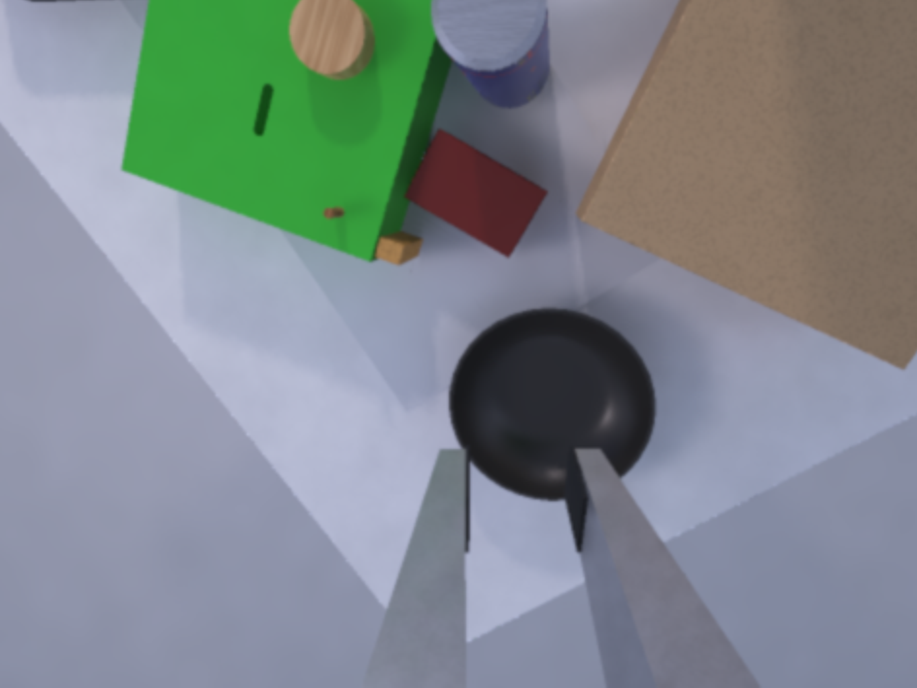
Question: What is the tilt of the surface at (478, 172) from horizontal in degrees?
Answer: ~0°

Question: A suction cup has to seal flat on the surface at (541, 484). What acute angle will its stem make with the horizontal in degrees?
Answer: ~31°

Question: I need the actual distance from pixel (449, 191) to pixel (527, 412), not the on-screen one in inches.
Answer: ~7.0 inches

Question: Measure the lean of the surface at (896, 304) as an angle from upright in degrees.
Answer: ~90°

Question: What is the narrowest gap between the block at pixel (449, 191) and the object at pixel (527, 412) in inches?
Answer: ~1.5 inches

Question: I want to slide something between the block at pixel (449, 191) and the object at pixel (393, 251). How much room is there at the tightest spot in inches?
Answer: ~1.0 inches

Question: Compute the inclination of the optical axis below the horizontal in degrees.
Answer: ~71°

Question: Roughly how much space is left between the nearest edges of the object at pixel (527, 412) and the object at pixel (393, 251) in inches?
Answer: ~2.8 inches

